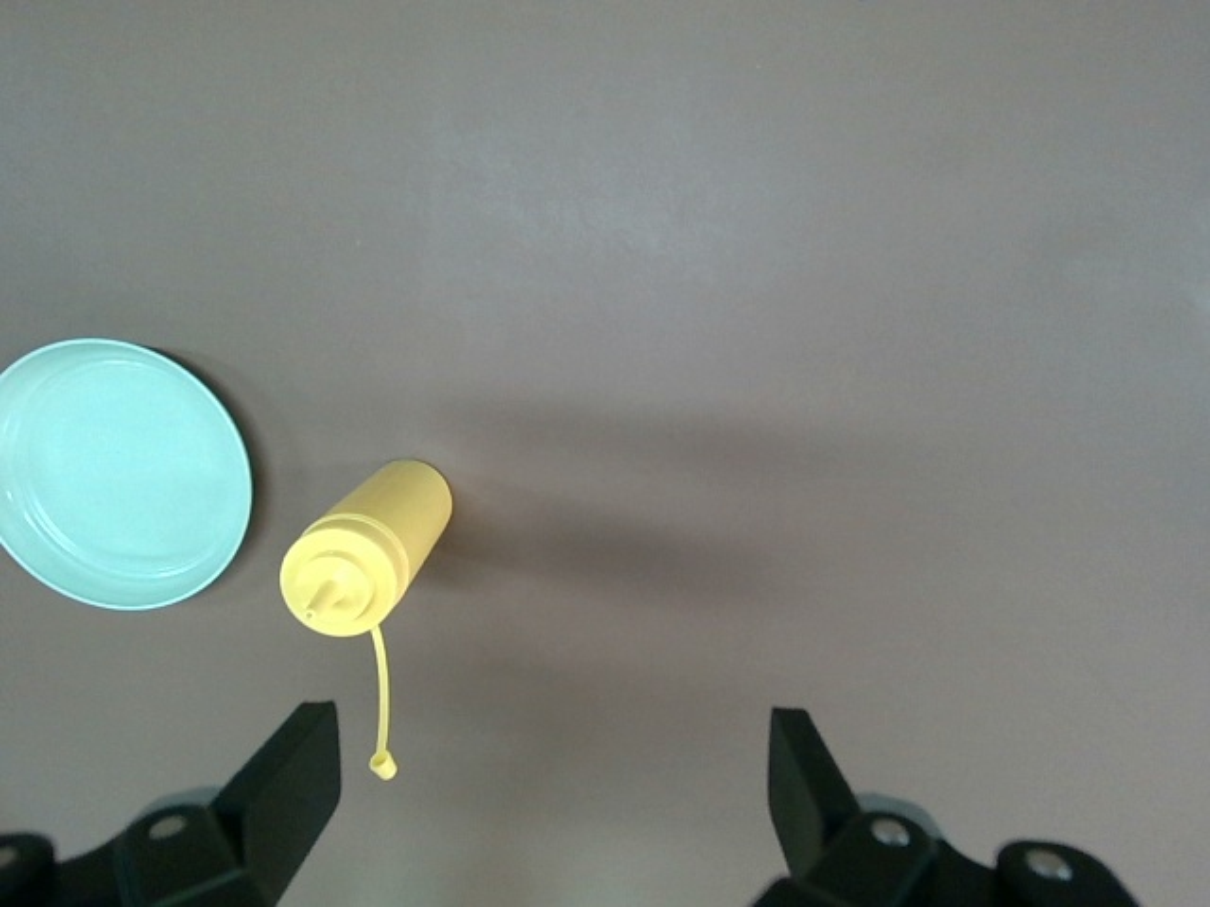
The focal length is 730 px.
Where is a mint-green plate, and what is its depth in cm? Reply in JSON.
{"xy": [123, 458], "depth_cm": 53.3}
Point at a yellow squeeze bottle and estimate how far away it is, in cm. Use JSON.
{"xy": [350, 567], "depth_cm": 37.9}
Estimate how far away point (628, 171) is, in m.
0.493
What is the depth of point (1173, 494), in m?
0.537
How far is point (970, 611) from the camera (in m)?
0.557
